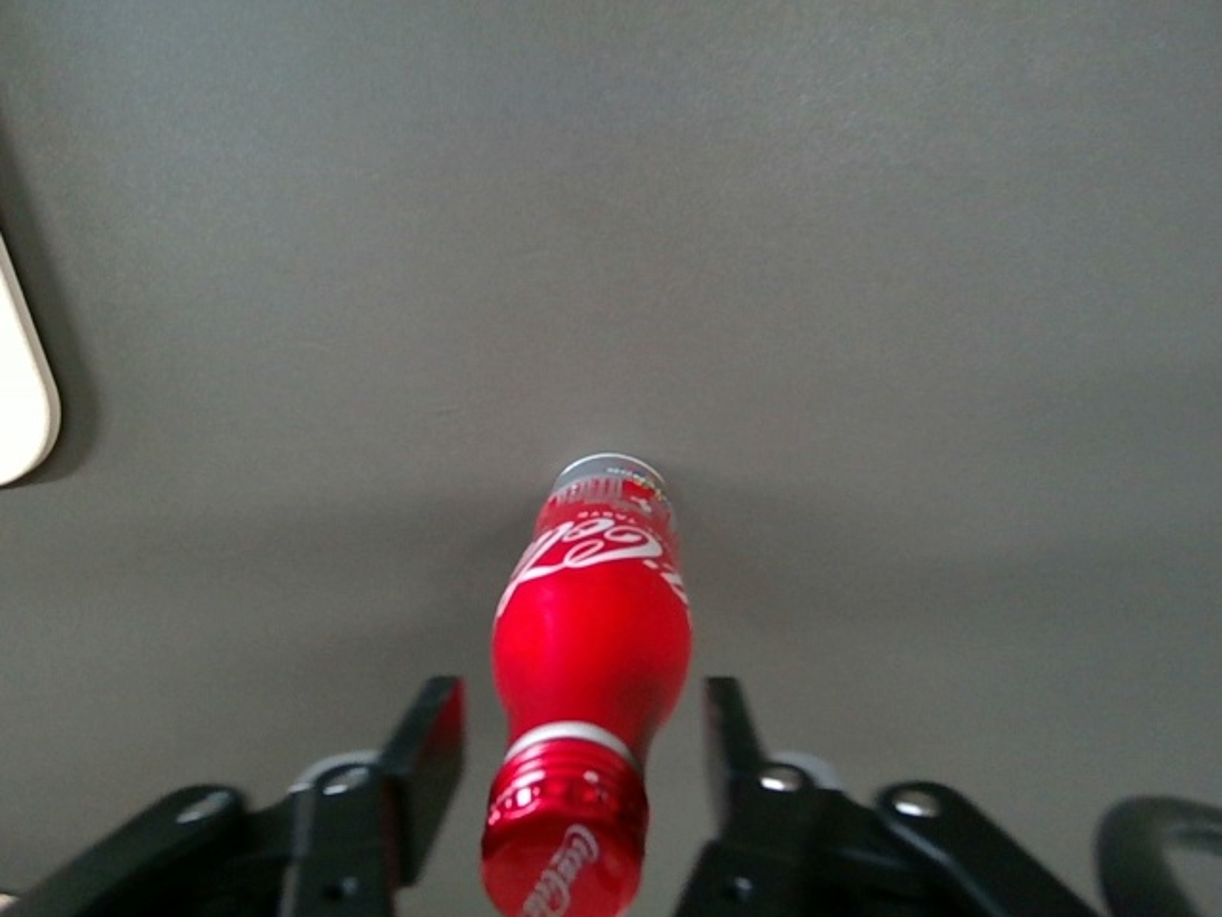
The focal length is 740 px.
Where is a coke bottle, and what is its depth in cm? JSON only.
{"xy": [592, 631], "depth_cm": 15.7}
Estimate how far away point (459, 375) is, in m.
0.283
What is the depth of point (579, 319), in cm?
27.7
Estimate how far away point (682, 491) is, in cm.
29.2
